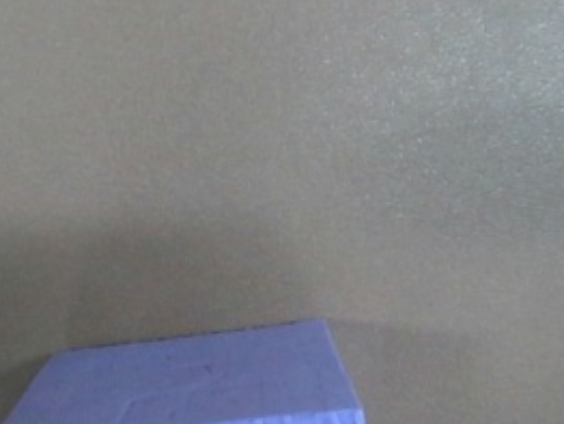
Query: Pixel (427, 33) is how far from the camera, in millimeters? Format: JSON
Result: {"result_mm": 185}
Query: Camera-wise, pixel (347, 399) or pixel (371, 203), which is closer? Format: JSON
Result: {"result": "pixel (347, 399)"}
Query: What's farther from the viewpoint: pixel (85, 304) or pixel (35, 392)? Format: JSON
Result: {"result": "pixel (85, 304)"}
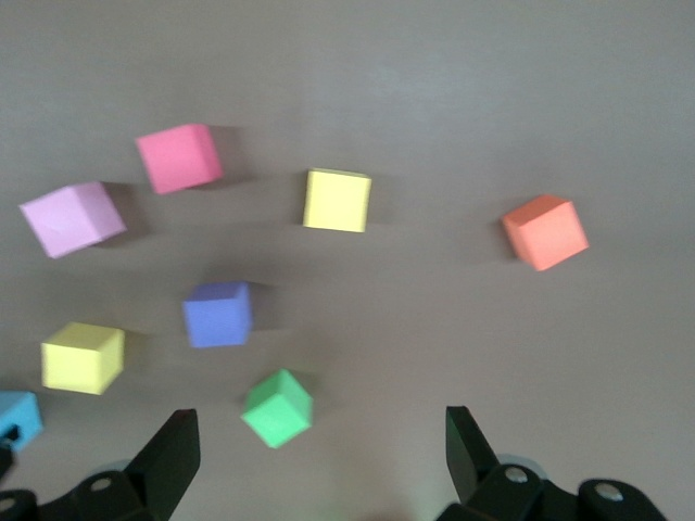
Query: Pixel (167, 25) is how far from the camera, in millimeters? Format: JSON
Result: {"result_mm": 448}
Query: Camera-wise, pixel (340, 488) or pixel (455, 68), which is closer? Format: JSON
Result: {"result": "pixel (455, 68)"}
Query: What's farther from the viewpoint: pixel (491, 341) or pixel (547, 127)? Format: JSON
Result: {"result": "pixel (491, 341)"}
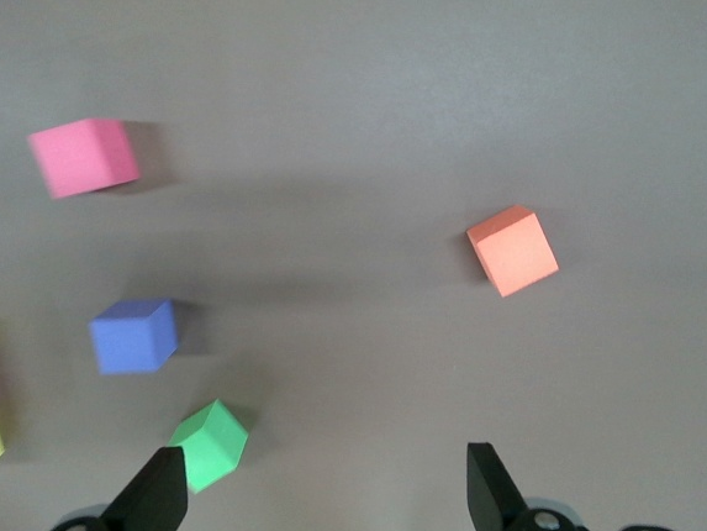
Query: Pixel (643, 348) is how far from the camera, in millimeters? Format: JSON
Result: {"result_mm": 540}
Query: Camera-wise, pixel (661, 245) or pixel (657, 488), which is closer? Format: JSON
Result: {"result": "pixel (661, 245)"}
